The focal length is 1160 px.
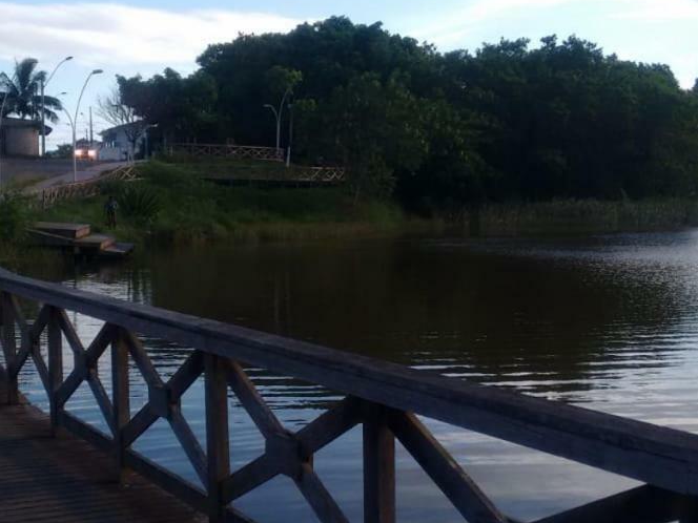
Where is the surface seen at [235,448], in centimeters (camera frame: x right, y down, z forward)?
(-101, 168, 1030)

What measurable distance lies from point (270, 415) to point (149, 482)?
1805 mm

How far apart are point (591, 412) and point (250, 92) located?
255 ft

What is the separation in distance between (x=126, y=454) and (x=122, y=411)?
254 mm

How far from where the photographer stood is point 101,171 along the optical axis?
2367 inches

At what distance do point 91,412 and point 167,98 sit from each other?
225 ft

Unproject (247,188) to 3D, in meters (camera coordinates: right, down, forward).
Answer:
(-5.37, -3.87, 61.03)

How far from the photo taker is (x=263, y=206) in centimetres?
5841

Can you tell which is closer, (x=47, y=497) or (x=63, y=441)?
(x=47, y=497)

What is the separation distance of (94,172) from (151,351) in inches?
1786

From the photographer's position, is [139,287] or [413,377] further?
[139,287]

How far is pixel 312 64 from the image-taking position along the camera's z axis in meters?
78.1

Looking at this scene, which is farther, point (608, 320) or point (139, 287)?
point (139, 287)

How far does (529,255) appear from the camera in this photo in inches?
1561

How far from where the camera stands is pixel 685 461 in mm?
2842

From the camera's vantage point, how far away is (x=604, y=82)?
2814 inches

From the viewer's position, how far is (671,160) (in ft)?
230

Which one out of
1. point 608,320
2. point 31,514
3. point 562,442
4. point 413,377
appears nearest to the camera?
point 562,442

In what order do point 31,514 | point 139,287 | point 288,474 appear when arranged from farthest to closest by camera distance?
point 139,287, point 31,514, point 288,474

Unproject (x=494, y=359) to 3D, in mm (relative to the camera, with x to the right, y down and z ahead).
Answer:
(2111, 1428, 16895)

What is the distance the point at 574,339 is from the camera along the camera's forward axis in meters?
19.1

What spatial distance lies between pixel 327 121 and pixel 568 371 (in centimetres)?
4847

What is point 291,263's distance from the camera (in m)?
36.7
